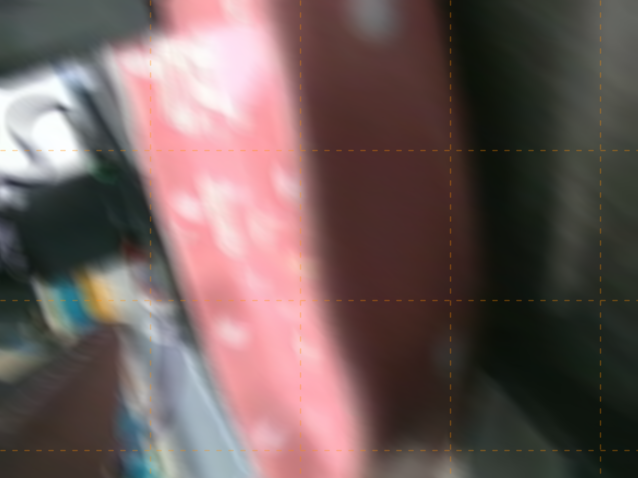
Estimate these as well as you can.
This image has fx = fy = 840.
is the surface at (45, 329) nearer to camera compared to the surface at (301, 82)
No

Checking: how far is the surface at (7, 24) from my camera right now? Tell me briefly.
In this image, the depth of the surface at (7, 24) is roughly 24.4 cm.

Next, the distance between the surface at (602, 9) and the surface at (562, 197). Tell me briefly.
Taking depth into account, the surface at (602, 9) and the surface at (562, 197) are 2.7 cm apart.

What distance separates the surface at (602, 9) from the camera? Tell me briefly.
The camera is separated from the surface at (602, 9) by 9.3 cm.

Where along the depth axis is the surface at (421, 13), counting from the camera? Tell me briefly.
In camera coordinates, the surface at (421, 13) has a depth of 10.2 cm.

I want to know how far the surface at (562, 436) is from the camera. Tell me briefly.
The camera is separated from the surface at (562, 436) by 9.2 cm.

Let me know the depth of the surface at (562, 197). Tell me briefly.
The surface at (562, 197) sits 11.2 cm from the camera.

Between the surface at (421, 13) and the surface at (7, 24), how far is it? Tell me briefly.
The Euclidean distance from the surface at (7, 24) to the surface at (421, 13) measures 18.0 cm.

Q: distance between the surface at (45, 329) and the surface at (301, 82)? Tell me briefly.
The straight-line distance between the surface at (45, 329) and the surface at (301, 82) is 141.5 cm.

